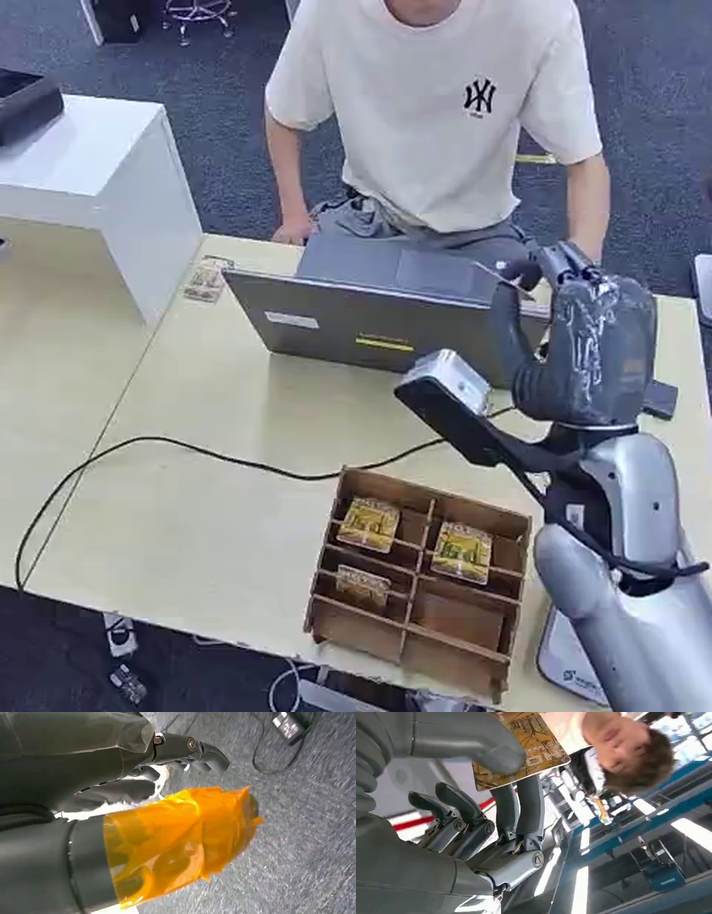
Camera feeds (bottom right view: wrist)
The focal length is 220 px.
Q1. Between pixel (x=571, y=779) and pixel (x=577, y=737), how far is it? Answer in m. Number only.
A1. 1.12

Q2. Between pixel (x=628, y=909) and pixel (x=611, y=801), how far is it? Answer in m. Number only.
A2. 1.12

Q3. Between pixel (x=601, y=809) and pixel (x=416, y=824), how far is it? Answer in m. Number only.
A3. 1.53

